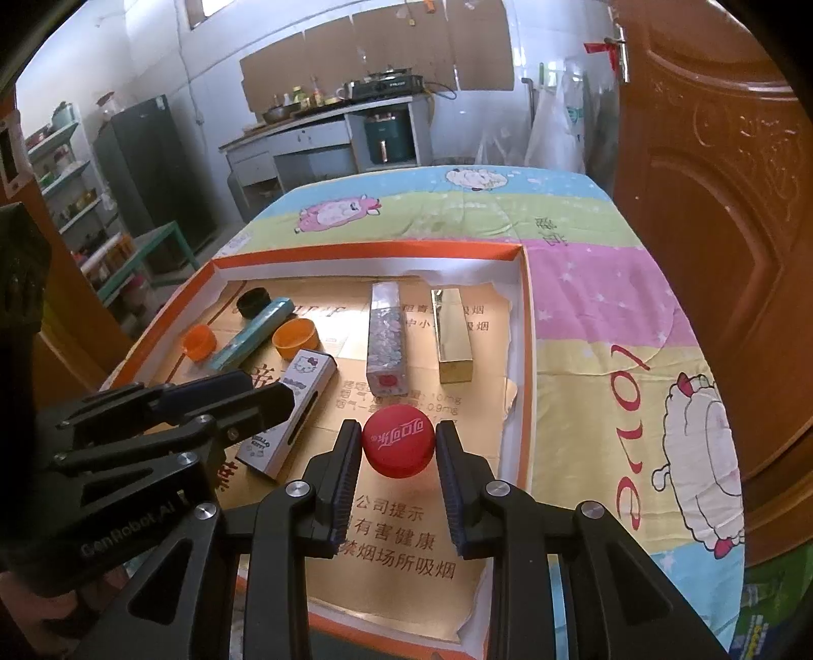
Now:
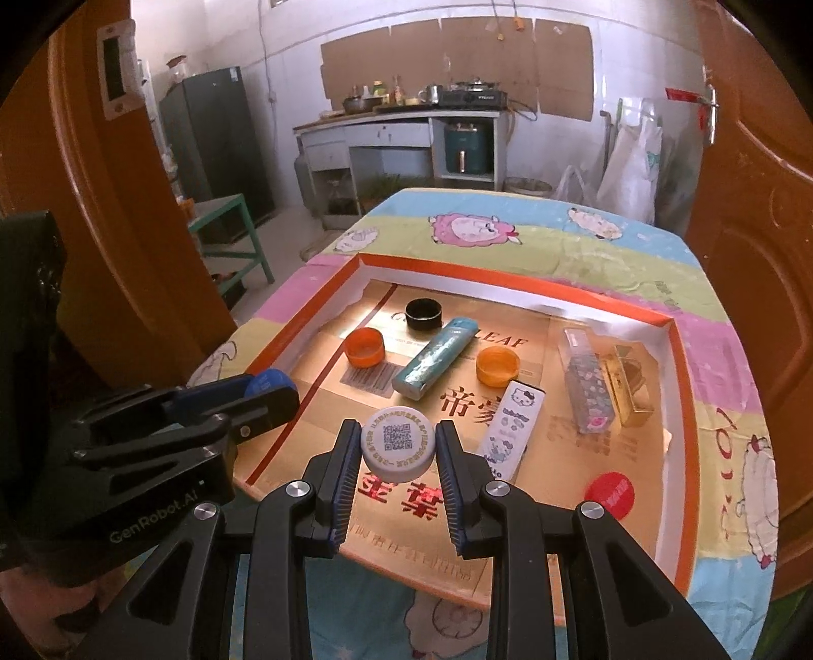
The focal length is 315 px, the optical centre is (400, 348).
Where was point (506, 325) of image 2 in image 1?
[328, 296]
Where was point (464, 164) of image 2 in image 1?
[386, 154]
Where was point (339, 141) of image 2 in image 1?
[264, 153]
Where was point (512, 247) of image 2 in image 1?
[368, 219]
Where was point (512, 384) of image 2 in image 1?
[299, 352]
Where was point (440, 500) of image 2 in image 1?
[231, 473]
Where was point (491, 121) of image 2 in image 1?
[405, 106]
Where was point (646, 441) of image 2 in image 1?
[474, 399]
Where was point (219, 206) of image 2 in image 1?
[155, 237]
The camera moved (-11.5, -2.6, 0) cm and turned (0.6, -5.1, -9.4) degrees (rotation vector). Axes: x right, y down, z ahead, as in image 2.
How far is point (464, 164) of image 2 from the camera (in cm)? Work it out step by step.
Match in image 1: (386, 154)
Lens distortion: too large to triangulate
Depth: about 142.9 cm
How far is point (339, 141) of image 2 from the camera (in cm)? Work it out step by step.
Match in image 1: (264, 153)
Lens distortion: too large to triangulate
Depth: about 149.2 cm
